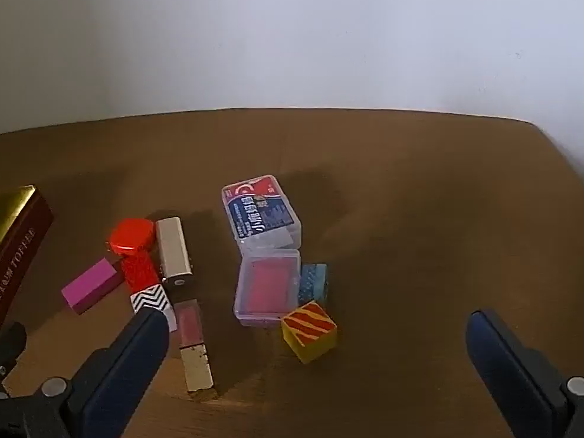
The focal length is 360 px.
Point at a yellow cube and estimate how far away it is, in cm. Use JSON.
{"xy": [310, 332], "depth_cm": 24.9}
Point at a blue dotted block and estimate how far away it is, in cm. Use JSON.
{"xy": [314, 281], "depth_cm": 28.6}
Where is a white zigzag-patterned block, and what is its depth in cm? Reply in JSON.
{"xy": [150, 297], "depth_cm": 26.4}
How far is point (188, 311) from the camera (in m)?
0.270
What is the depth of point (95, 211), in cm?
39.2
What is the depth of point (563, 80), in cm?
53.7
